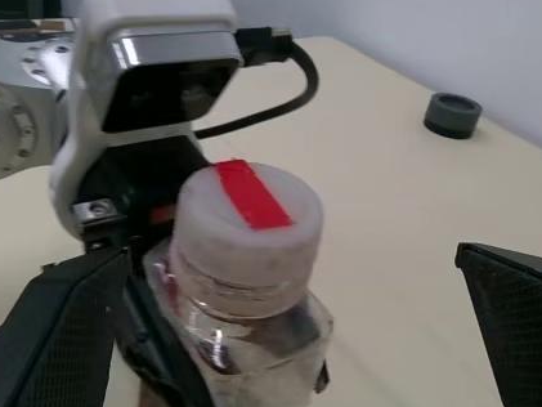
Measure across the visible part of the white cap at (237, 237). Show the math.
Actual span ≈ 3.9 cm
Edge pixels: (176, 225), (317, 253)
Apparent span = √((317 − 176)² + (253 − 225)²) = 144 px
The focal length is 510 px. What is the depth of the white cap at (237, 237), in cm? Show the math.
Distance from the camera = focal length × actual span / apparent span = 510 × 3.9 / 144 = 13.8 cm
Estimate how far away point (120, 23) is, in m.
0.150
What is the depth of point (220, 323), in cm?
14.2
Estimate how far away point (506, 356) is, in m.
0.086
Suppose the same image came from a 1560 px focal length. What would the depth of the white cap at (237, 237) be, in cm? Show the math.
Distance from the camera = focal length × actual span / apparent span = 1560 × 3.9 / 144 = 42.2 cm
